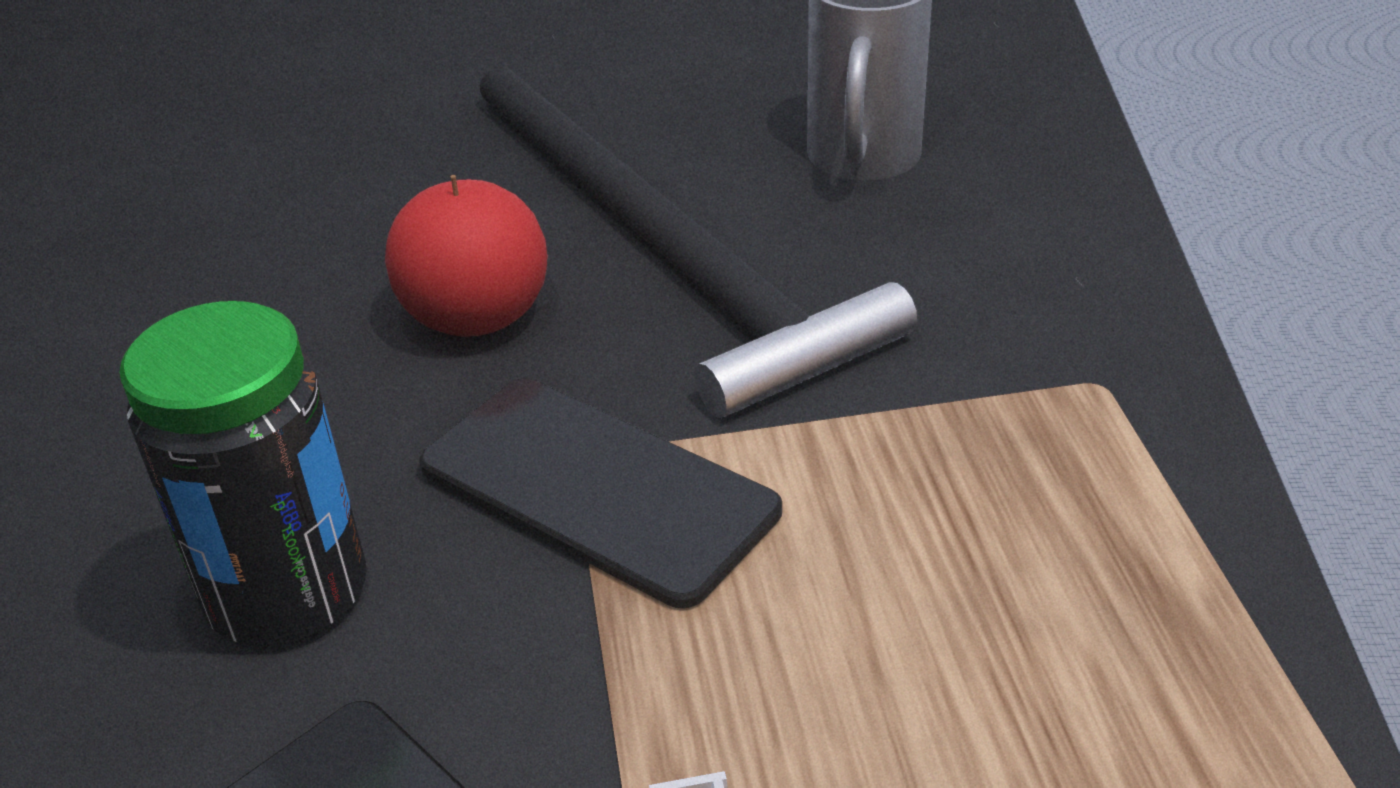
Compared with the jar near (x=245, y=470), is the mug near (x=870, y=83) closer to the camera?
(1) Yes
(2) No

2

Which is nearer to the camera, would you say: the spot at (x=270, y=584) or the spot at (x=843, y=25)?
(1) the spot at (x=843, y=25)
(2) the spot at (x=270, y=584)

2

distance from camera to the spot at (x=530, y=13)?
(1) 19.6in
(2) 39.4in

2

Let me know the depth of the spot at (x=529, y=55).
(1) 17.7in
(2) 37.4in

2

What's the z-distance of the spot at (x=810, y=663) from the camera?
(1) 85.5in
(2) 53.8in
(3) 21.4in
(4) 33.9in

3

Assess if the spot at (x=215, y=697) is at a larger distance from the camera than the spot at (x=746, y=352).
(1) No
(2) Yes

1

